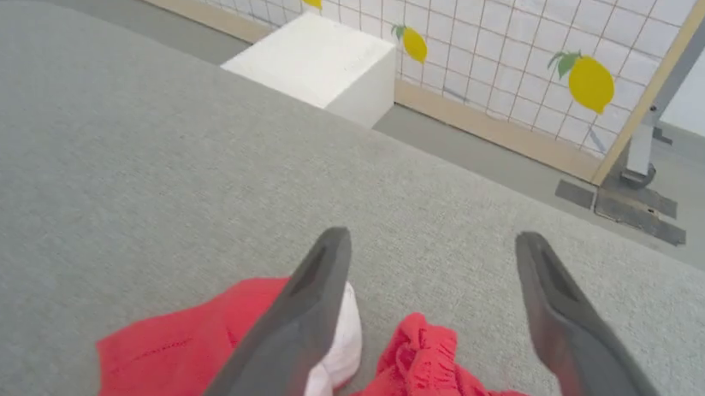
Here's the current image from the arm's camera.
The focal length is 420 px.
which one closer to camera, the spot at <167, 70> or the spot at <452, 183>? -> The spot at <452, 183>, by the look of it.
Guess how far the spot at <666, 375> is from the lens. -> About 0.210m from the camera.
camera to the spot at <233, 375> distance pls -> About 0.069m.
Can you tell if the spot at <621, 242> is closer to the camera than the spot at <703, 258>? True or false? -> True.
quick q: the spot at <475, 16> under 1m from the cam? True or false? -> True.
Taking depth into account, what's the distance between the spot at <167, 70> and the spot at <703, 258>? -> roughly 0.868m
